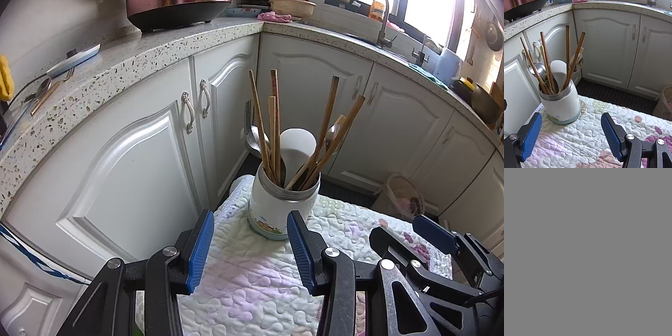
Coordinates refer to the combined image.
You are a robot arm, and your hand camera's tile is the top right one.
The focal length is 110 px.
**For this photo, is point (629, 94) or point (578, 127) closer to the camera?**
Point (578, 127).

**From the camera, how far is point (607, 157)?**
23.6 cm.

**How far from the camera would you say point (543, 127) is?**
29.7 cm.

